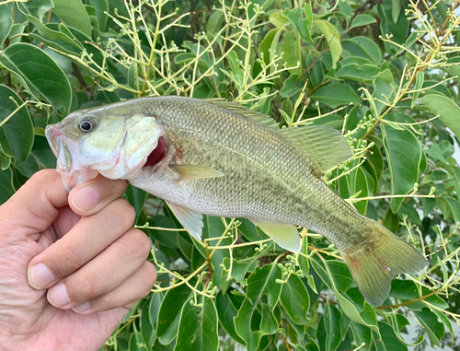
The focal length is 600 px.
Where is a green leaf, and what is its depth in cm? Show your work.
Position in the image: (401, 161)
Edge pixels: (396, 210), (400, 130)
Span in the image = sqrt((400 - 396)^2 + (210 - 130)^2) = 80 px
Actual span ≈ 5.5 cm
Distance = focal length * actual span / span in the image = 600 * 5.5 / 80 = 41.2 cm
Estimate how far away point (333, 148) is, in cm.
33.9
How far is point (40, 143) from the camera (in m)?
0.41
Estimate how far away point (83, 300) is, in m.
0.33
